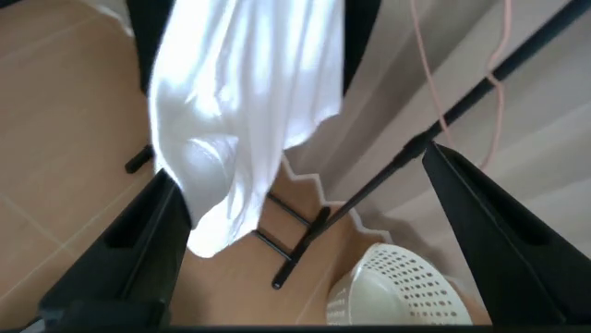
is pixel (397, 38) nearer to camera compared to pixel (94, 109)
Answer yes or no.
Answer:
Yes.
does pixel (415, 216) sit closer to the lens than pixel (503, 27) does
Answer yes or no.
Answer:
No.
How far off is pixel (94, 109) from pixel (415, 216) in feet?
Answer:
4.7 ft.
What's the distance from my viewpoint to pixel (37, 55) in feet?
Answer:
4.5 ft.
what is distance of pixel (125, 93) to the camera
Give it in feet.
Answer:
4.6 ft.
